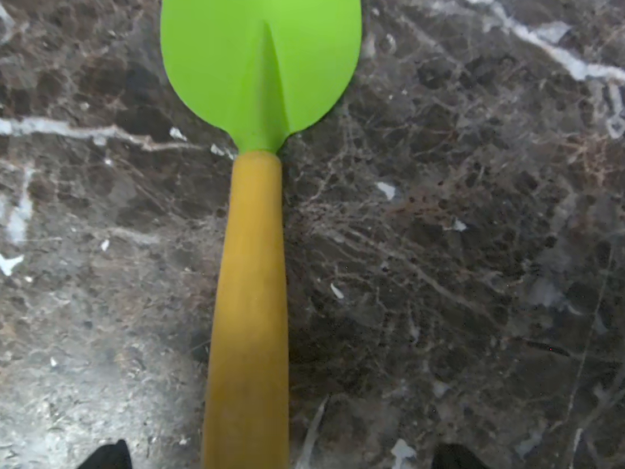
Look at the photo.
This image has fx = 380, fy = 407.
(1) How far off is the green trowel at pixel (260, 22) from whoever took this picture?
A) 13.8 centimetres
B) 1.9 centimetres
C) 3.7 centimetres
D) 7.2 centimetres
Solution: A
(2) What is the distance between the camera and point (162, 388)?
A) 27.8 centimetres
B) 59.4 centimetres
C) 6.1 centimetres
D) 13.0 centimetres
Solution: D
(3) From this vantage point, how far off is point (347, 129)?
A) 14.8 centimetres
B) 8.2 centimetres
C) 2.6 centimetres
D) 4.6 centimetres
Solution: A
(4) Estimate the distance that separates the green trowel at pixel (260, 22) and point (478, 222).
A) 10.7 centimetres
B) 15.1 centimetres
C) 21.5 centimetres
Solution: A
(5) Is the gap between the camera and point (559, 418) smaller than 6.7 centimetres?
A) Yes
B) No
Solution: B
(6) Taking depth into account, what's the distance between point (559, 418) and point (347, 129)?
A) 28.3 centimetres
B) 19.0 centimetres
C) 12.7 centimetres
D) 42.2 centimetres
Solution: C
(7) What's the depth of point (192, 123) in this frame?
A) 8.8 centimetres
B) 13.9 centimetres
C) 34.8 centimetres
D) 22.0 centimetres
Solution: B
